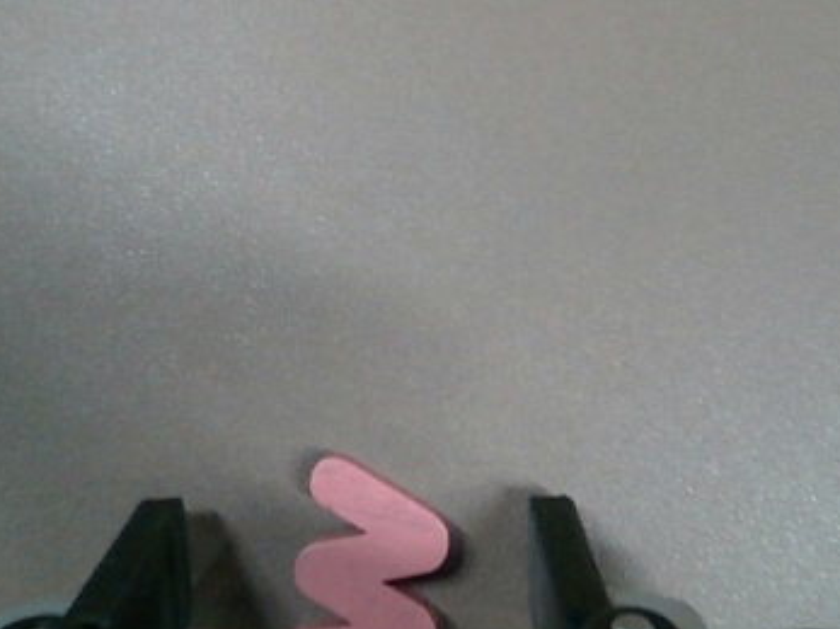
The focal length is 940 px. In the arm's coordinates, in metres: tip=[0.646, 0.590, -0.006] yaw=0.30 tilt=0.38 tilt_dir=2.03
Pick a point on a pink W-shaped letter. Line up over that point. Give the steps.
Pink W-shaped letter: pixel (364, 608)
Spot straight below the gripper: (355, 535)
Offset right in the picture ~ 0.003 m
Offset up in the picture ~ -0.011 m
Picture right, in the arm's axes = (cos(yaw), sin(yaw)) = (cos(0.30), sin(0.30)) = (0.955, 0.296)
Picture up, in the arm's axes = (-sin(yaw), cos(yaw)) = (-0.296, 0.955)
Move = offset right * picture right + offset up * picture up = 0.003 * (0.955, 0.296) + (-0.011) * (-0.296, 0.955) = (0.006, -0.010) m
Goal = tip + move = (0.646, 0.590) + (0.006, -0.010) = (0.652, 0.580) m
Distance to move = sqrt(0.006**2 + (-0.010)**2) = 0.012 m
Already lined up (within 0.02 m)? 0.012 < 0.02, so yes
